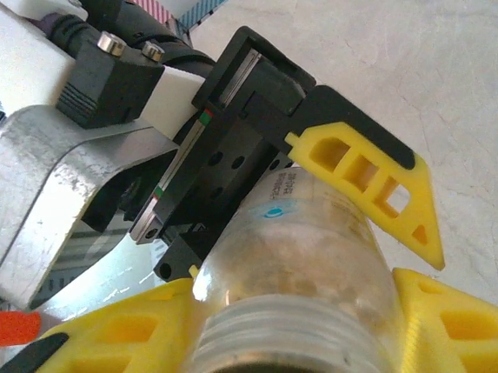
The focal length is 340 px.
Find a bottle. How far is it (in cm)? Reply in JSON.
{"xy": [295, 294], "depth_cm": 6.5}
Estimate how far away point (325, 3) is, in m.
0.461
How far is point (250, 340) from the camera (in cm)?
5.7
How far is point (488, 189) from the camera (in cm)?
29.5
